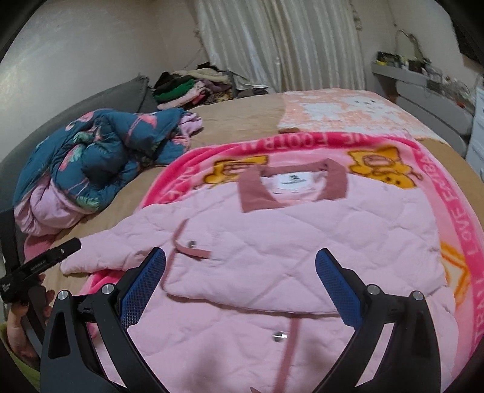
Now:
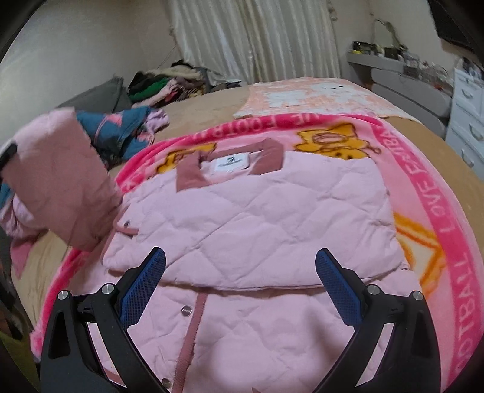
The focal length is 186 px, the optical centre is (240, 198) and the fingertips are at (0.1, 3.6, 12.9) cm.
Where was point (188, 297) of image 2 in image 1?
[278, 323]
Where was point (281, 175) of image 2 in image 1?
[355, 202]
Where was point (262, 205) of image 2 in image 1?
[345, 232]
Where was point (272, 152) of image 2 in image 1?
[337, 175]
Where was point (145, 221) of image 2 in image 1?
[216, 243]
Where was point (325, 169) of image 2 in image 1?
[390, 199]
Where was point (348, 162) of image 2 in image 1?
[405, 192]
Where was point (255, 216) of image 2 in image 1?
[340, 243]
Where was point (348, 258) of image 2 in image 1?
[414, 280]
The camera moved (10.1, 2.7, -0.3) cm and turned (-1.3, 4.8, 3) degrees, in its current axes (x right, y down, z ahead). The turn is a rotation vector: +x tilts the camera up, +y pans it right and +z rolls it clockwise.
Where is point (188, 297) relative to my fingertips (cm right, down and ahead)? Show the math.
Match in image 1: (278, 323)
Lens distortion: too large to triangulate
Depth by eye ≈ 19.3 cm
Right of the camera ≈ -6.2 cm
Down from the camera ≈ 11.9 cm
Offset = (right, down, depth) - fingertips = (-6.2, 11.9, 19.3) - (0.1, 3.6, 12.9) = (-6.3, 8.3, 6.4) cm
If I closed now, would that point be between the fingertips? no
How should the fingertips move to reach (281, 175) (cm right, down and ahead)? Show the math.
Match in image 1: (355, 202)
Lens distortion: too large to triangulate
Depth by eye ≈ 27.0 cm
Right of the camera ≈ 6.1 cm
Down from the camera ≈ -3.4 cm
Offset = (right, down, depth) - fingertips = (6.1, -3.4, 27.0) - (0.1, 3.6, 12.9) = (6.0, -7.0, 14.1) cm
If I closed now, would that point be between the fingertips? no
